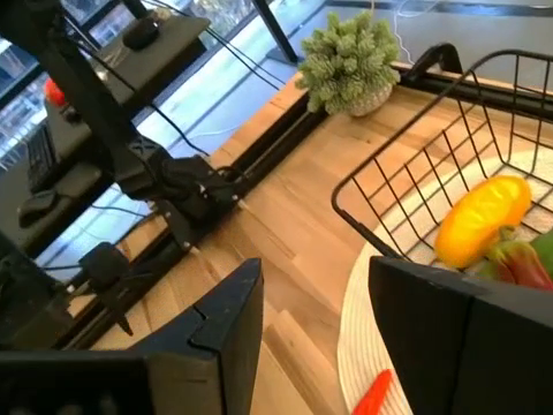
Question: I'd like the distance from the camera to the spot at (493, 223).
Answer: From where the picture was taken, the spot at (493, 223) is about 32.8 centimeters away.

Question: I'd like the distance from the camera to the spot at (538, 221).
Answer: From where the picture was taken, the spot at (538, 221) is about 35.7 centimeters away.

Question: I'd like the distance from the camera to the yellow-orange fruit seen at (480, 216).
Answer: From where the picture was taken, the yellow-orange fruit seen at (480, 216) is about 33.1 centimeters away.

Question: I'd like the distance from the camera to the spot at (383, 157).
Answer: From where the picture was taken, the spot at (383, 157) is about 51.8 centimeters away.

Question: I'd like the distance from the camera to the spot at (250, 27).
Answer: From where the picture was taken, the spot at (250, 27) is about 339.5 centimeters away.

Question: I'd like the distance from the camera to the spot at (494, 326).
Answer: From where the picture was taken, the spot at (494, 326) is about 5.5 centimeters away.

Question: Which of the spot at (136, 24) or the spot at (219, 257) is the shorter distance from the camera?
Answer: Of the spot at (136, 24) and the spot at (219, 257), the one in front from the camera's view is the spot at (219, 257).

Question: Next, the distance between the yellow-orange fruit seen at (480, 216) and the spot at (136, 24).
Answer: The estimated distance from the spot at (136, 24) to the yellow-orange fruit seen at (480, 216) is 97.5 centimeters.

